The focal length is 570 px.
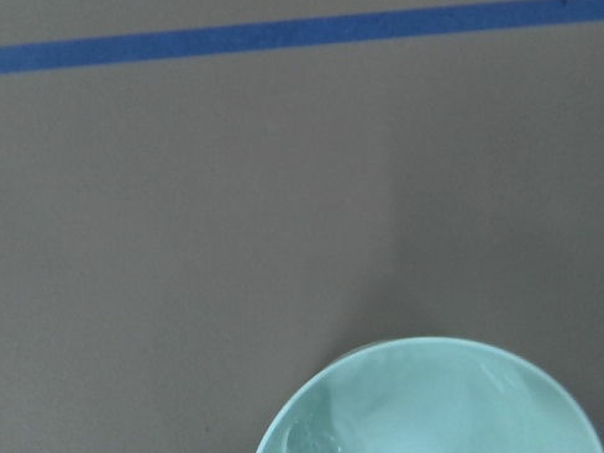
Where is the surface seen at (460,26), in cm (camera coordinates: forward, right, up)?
(22.0, 6.0, 7.6)

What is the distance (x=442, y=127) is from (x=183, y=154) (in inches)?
3.94

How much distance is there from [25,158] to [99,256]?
0.047m

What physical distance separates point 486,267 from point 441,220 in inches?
1.00

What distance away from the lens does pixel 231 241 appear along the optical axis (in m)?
0.223

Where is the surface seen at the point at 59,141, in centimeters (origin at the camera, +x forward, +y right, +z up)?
(22.0, -9.3, 3.3)

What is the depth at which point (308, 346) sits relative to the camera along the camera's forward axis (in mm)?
225

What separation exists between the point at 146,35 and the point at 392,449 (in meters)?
0.187

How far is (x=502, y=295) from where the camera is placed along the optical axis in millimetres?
224

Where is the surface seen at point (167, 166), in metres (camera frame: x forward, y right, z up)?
(0.221, -0.052, 0.023)

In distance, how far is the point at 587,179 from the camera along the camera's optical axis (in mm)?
223

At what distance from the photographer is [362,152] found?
222 mm

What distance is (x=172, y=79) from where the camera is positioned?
220 mm

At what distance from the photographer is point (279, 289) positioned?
0.224 meters

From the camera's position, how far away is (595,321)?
22.5cm

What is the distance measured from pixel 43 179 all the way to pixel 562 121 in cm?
20.1

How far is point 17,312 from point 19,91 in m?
0.085

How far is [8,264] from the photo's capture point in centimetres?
22.2
